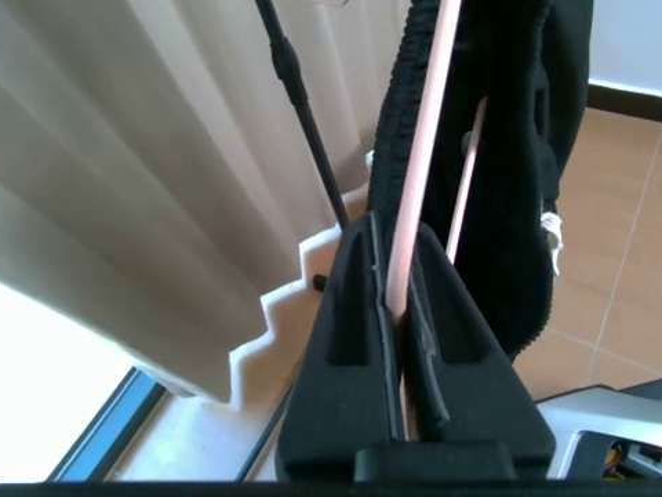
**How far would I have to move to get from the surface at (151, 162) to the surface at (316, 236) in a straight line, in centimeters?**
Just about 63.0cm.

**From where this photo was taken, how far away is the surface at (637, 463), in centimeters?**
Around 77.6cm.

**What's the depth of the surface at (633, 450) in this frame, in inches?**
The camera is 30.4in from the surface at (633, 450).

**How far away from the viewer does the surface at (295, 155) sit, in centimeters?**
Estimated at 111.4cm.

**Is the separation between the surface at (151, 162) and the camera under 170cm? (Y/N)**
Y

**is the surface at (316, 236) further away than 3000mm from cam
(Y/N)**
N

